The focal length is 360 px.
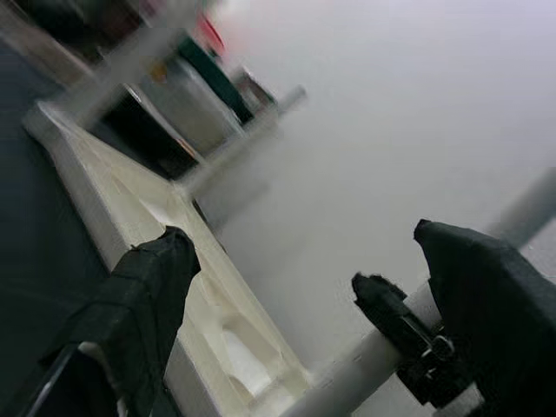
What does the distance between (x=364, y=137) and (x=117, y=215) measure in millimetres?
620

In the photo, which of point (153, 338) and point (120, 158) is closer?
point (153, 338)

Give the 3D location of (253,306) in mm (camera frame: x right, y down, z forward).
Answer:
(-58, 187, 656)

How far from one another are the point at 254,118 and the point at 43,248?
2.332 ft

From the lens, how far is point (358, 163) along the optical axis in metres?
0.835

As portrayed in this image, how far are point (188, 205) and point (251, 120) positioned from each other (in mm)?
336

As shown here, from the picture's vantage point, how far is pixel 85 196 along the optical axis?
15.73 inches

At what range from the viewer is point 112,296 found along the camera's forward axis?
0.064 m

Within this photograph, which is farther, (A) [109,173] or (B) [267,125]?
(B) [267,125]

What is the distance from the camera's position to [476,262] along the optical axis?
76mm

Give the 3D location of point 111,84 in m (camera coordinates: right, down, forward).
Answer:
(-0.221, -0.155, 0.445)

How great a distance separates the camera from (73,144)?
433mm

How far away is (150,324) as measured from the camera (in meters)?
0.071

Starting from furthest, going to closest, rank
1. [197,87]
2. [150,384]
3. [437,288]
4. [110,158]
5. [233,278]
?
[197,87] > [233,278] > [110,158] > [437,288] > [150,384]

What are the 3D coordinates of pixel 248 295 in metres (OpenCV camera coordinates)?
(-0.069, 0.171, 0.669)

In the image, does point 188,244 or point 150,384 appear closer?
point 150,384

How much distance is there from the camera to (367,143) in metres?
0.848

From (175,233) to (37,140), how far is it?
43.5 cm

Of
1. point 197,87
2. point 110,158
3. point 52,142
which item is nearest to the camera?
point 52,142

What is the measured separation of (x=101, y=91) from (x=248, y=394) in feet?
1.342

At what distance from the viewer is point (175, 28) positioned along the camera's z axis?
1.427 ft

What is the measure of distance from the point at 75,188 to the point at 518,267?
44.3 cm

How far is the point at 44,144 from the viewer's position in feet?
1.387
